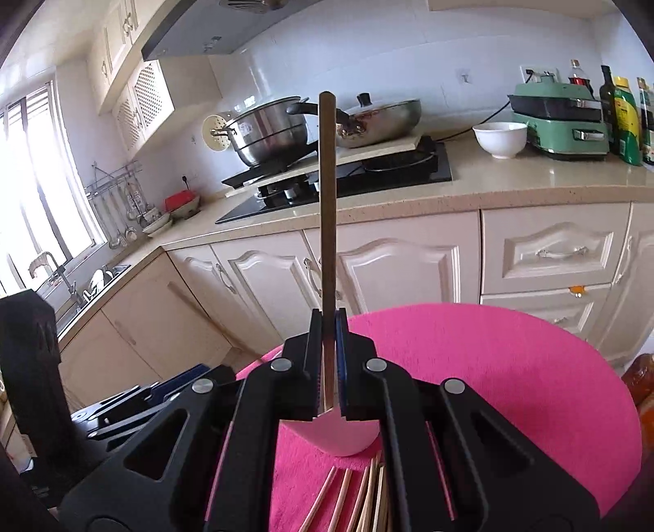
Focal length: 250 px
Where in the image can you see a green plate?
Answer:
I can't answer that: there isn't a green plate in the photo.
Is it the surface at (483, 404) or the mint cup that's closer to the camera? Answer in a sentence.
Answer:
I can't answer that: there isn't a mint cup in the photo.
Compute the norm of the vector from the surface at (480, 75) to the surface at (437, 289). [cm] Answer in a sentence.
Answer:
That's roughly 80.0 cm.
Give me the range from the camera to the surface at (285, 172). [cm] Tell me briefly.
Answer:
72.6 cm, roughly.
